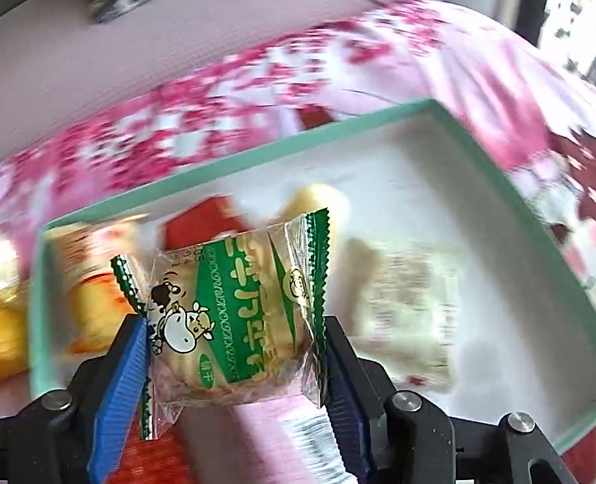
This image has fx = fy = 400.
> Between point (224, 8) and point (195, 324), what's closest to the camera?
Point (195, 324)
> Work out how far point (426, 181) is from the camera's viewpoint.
~0.264 m
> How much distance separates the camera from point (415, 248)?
~0.238 m
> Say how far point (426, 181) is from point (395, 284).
~0.093 m
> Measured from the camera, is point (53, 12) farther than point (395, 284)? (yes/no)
Yes
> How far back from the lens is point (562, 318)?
~0.198 m
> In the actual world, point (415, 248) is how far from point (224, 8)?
~0.354 m
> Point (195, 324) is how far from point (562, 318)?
~0.209 m
